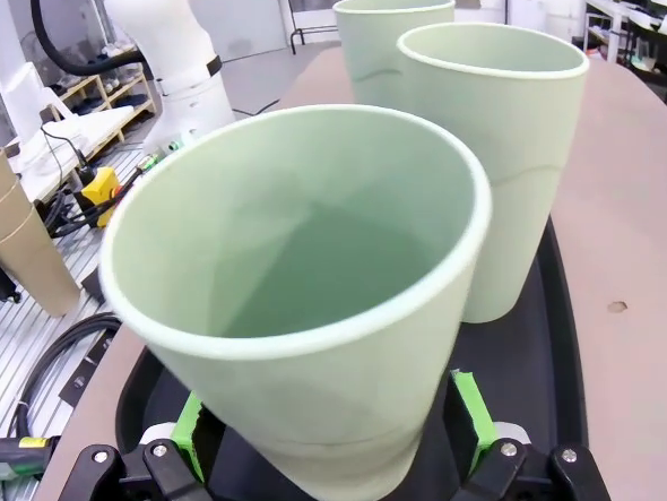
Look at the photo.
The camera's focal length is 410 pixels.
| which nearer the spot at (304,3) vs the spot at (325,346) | spot at (325,346) |
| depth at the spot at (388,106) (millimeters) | 277 |
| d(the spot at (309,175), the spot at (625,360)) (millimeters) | 222 |
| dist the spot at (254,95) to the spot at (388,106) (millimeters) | 2922 |
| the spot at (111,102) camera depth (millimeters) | 2707 |
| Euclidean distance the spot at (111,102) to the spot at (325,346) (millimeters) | 3357 |
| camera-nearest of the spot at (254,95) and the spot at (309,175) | spot at (309,175) |
